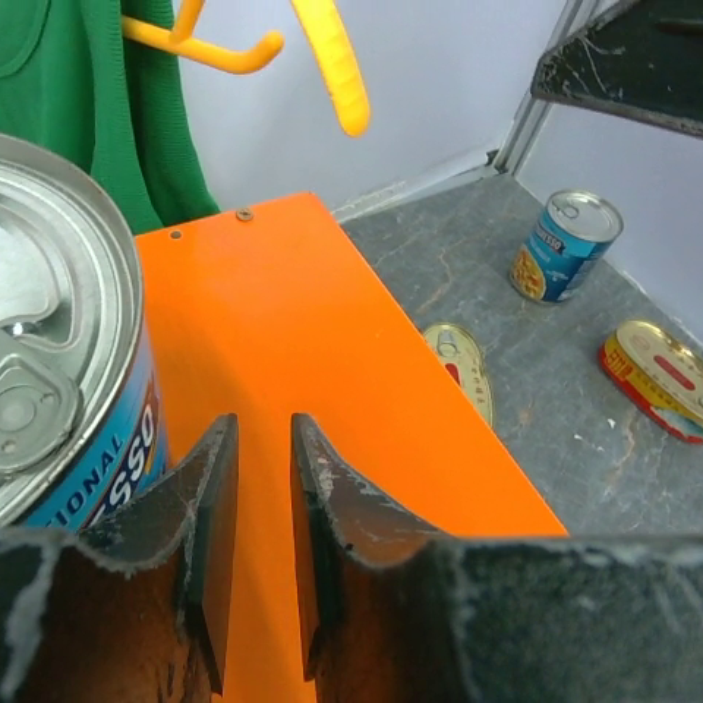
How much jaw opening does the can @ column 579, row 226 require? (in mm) 78 mm wide.
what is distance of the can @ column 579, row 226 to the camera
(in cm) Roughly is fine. Close to 63 cm.
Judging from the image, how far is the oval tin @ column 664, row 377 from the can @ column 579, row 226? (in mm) It's about 184 mm.
